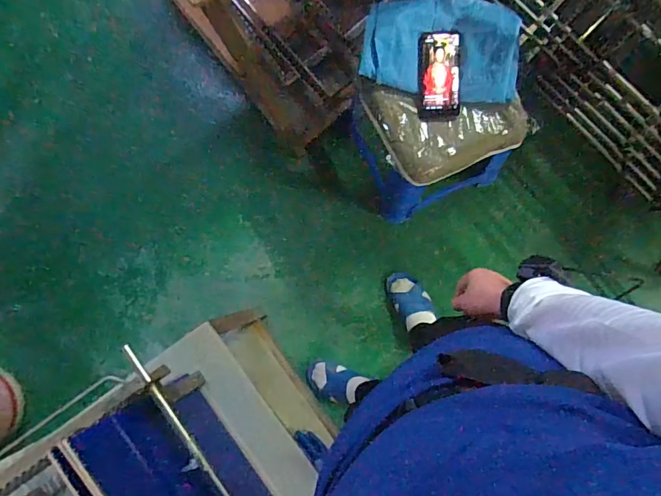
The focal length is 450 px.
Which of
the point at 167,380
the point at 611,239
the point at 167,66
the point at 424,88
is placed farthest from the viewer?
the point at 167,66

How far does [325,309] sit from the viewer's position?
1.36 m

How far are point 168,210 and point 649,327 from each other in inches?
53.26

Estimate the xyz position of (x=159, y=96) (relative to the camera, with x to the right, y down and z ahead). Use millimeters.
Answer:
(-528, -470, 1430)

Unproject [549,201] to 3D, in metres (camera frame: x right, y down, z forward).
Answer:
(0.674, -0.143, 1.327)

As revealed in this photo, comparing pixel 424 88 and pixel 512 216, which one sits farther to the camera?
pixel 512 216

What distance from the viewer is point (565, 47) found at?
1.03 metres

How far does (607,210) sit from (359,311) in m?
0.79

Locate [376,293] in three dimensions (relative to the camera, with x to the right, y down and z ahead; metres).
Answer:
(0.141, 0.138, 1.335)

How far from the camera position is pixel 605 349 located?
1.188 feet

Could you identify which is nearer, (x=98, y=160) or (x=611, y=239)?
(x=611, y=239)

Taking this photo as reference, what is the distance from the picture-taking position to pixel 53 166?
1417 millimetres

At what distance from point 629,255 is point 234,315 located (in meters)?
1.15

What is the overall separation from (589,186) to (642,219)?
0.17 meters

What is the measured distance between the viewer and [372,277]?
4.388ft

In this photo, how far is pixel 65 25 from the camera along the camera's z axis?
1389 mm

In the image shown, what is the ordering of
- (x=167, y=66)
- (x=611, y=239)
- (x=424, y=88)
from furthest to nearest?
(x=167, y=66) → (x=611, y=239) → (x=424, y=88)

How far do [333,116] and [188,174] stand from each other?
499 millimetres

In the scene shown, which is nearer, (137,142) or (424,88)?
(424,88)

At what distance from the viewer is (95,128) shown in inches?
56.73

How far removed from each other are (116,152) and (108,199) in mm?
148

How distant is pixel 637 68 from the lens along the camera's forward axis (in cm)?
92.0

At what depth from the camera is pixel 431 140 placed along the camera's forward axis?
0.93m
